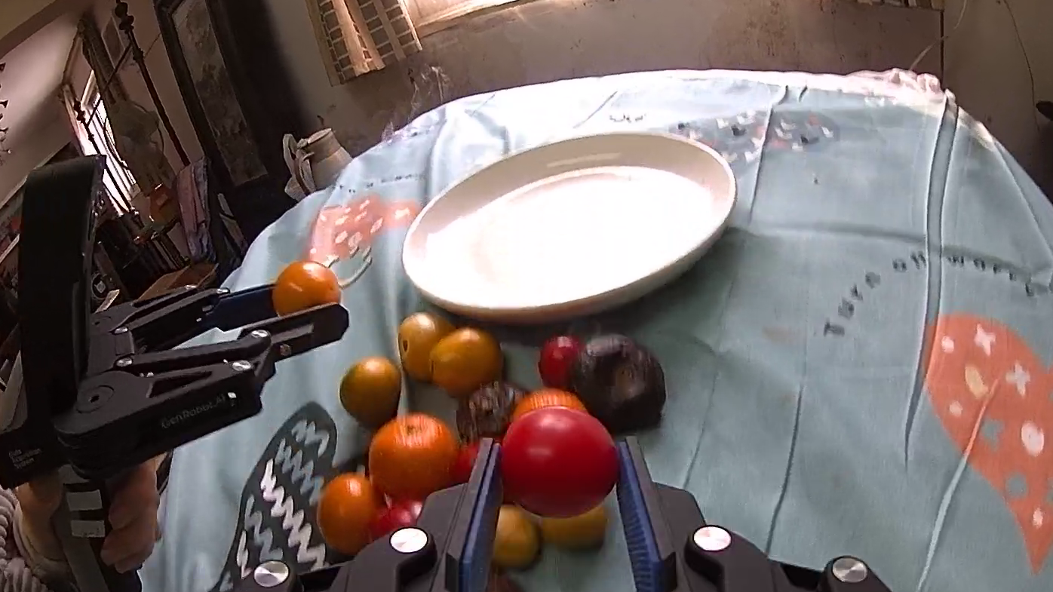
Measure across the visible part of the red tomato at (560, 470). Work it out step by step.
True size ≈ 2.9 cm
Edges: (557, 405), (563, 518)
Apparent size = √((563 − 557)² + (518 − 405)²) = 113 px
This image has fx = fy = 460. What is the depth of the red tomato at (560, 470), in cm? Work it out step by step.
Distance from the camera = focal length × true size / apparent size = 460 × 2.9 / 113 = 11.8 cm
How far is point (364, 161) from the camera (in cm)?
63.6
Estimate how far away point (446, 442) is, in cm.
21.3
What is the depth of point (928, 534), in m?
0.129
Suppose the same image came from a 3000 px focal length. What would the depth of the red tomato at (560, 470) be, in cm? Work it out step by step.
Distance from the camera = focal length × true size / apparent size = 3000 × 2.9 / 113 = 77.0 cm
